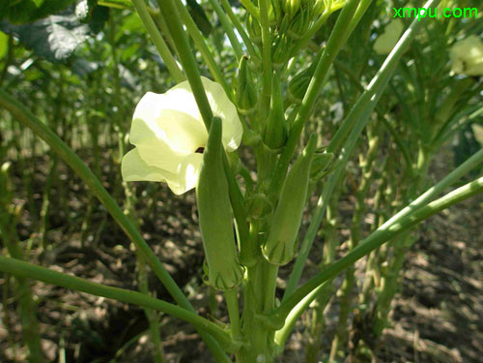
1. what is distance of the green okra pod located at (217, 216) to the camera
289 millimetres
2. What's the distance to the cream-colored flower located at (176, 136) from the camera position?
307 millimetres
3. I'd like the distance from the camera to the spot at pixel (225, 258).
308 millimetres
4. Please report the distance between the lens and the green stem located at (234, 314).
341 millimetres
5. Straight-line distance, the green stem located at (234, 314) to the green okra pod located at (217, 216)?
86 millimetres
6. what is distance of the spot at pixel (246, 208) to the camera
320 millimetres
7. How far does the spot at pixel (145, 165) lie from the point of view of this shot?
313 millimetres
